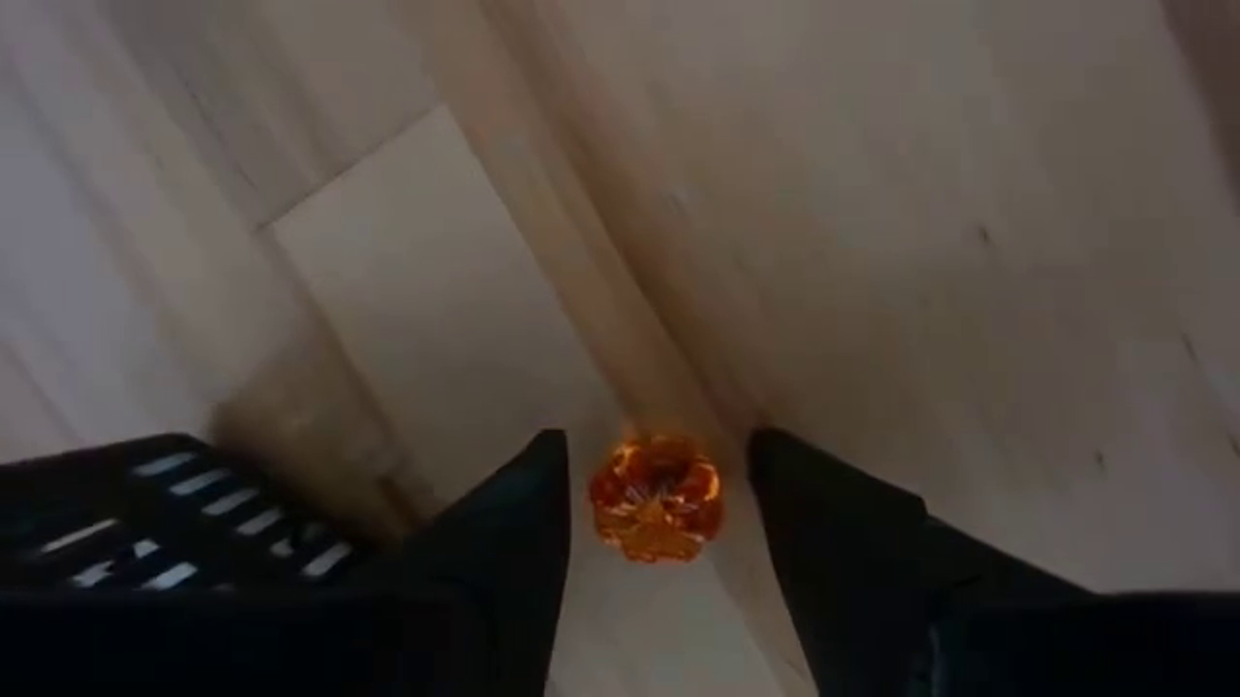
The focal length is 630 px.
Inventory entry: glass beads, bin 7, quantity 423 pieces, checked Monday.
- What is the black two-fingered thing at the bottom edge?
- Gripper
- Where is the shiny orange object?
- Between the gripper's jaws, on the wooden surface
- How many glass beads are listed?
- The entry lists 423 pieces.
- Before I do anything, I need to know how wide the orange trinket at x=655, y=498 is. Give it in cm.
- About 2.2 centimetres across.
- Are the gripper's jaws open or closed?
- The gripper's jaws are open.
